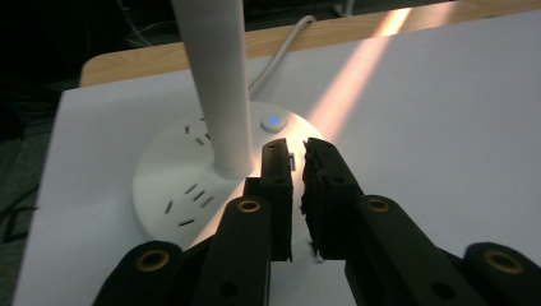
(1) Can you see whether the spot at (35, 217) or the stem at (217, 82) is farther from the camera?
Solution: spot at (35, 217)
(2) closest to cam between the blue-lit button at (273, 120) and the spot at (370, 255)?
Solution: spot at (370, 255)
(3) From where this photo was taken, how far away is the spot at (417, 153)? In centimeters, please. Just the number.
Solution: 20
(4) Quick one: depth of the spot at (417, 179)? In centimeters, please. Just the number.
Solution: 19
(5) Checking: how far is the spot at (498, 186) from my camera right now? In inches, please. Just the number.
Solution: 7
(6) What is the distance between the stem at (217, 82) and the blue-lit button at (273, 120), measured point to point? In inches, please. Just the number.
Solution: 3
